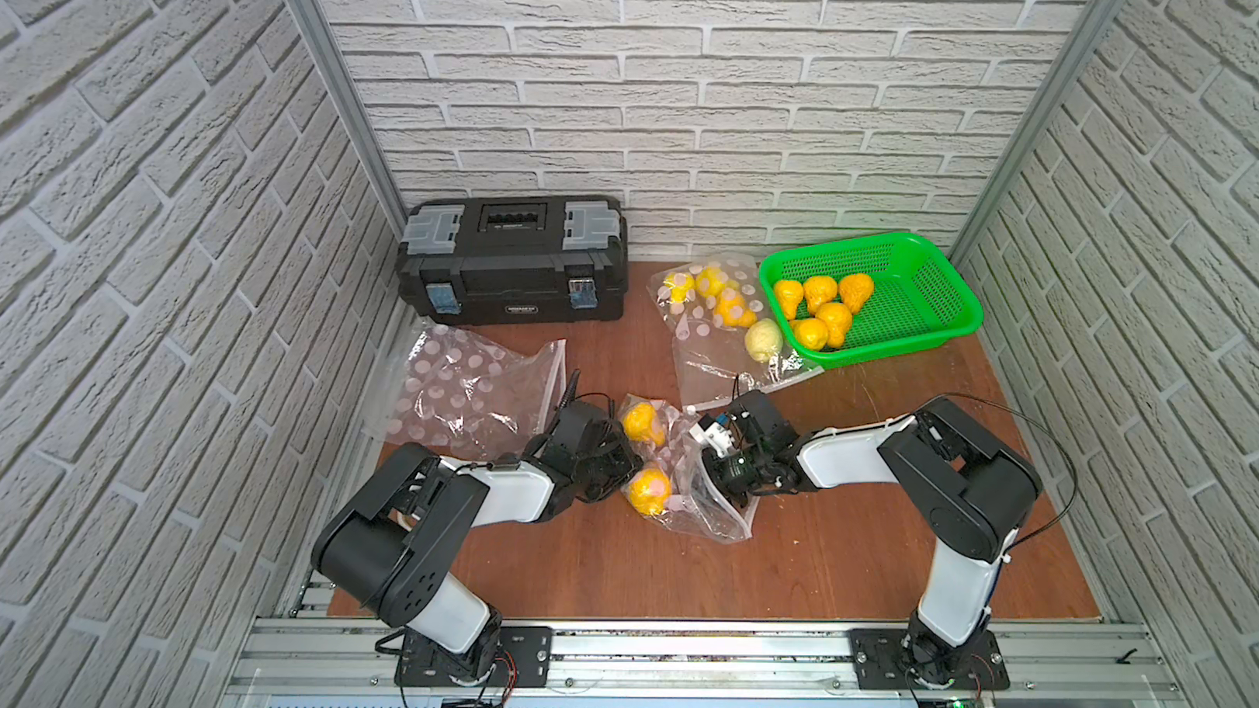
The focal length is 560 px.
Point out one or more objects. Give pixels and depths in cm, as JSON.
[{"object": "black plastic toolbox", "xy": [497, 261], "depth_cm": 98.8}, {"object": "clear zip bag with pears", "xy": [709, 307], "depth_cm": 107.7}, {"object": "green plastic basket", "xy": [885, 294], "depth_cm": 116.4}]
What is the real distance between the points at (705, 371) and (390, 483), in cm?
64.2
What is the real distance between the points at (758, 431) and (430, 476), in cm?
44.0
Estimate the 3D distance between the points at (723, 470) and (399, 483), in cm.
47.6
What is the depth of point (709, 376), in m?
1.043
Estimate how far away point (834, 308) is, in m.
1.080
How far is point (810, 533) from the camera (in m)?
0.866
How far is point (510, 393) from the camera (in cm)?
92.3
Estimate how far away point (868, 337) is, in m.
1.100
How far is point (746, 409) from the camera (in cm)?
77.5
